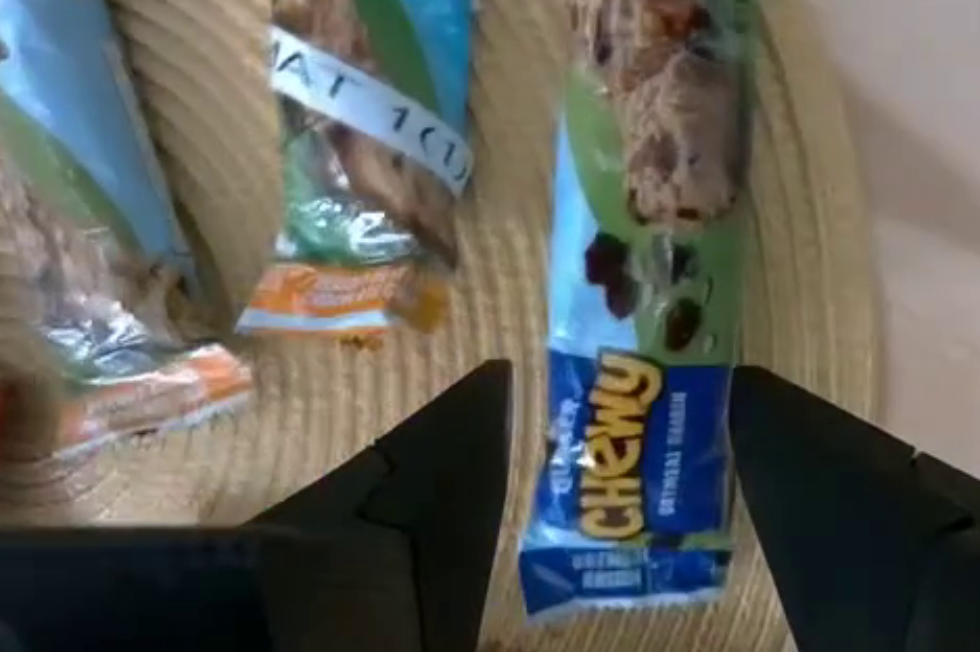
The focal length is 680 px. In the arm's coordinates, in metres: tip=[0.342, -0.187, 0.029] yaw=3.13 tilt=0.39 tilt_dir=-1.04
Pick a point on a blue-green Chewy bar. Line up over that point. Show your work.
Blue-green Chewy bar: at (644, 318)
Spot straight below the gripper: (643, 388)
Error right in the image ≈ 0.001 m
Error up in the image ≈ 0.012 m
Image right, in the arm's axes = (cos(yaw), sin(yaw)) = (cos(3.13), sin(3.13)) = (-1.000, 0.012)
Image up, in the arm's axes = (-sin(yaw), cos(yaw)) = (-0.012, -1.000)
Move = error right × image right + error up × image up = 0.001 × (-1.000, 0.012) + 0.012 × (-0.012, -1.000) = (-0.001, -0.012) m
New position = tip + move = (0.342, -0.187) + (-0.001, -0.012) = (0.341, -0.199) m
Distance to move = √((-0.001)² + (-0.012)²) = 0.012 m
Lined up already (within 0.02 m)? 0.012 < 0.02, so yes
